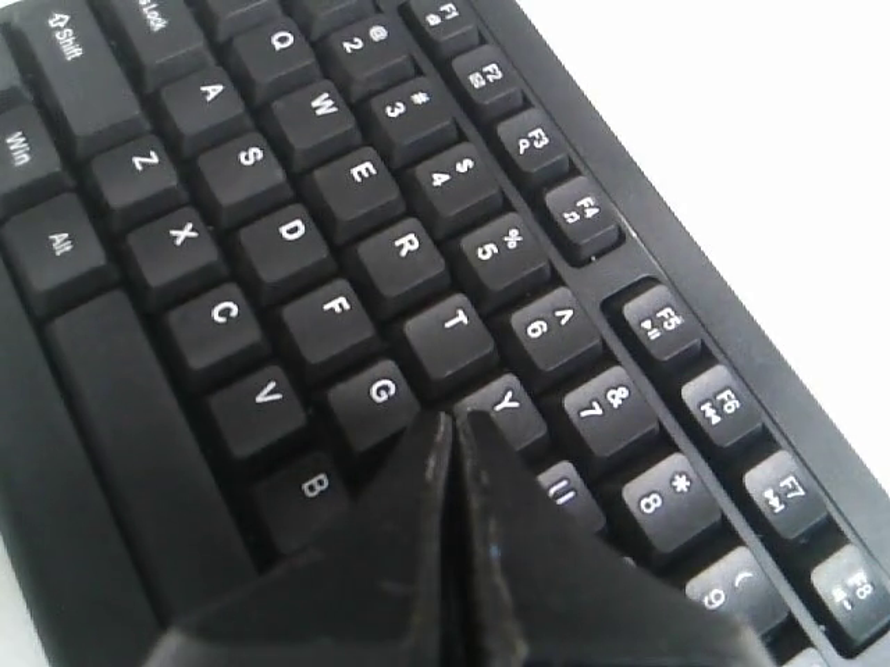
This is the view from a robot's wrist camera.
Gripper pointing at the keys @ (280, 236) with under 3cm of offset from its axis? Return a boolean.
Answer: false
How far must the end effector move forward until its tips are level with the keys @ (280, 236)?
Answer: roughly 3.5cm
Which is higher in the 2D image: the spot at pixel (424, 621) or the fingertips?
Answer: the fingertips
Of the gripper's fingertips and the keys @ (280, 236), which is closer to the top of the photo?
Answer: the keys @ (280, 236)
